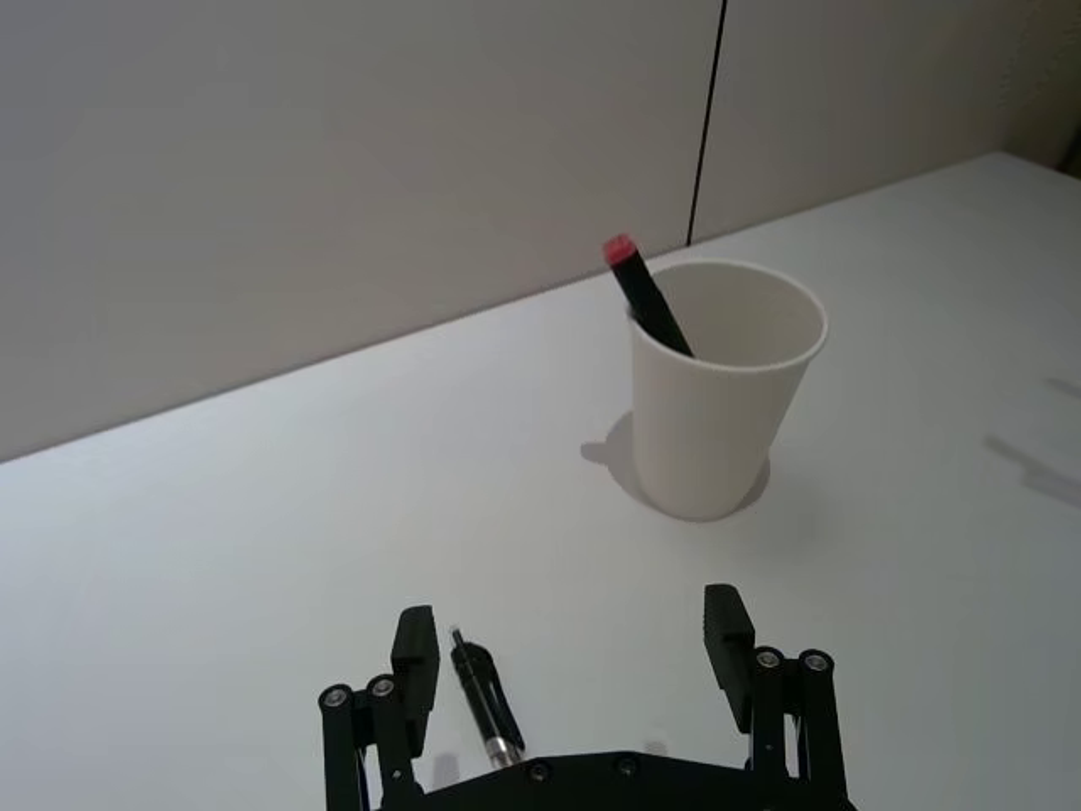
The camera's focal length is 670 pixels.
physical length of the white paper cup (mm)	125
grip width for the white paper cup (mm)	72
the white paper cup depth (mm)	276
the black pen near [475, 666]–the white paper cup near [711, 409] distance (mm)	145
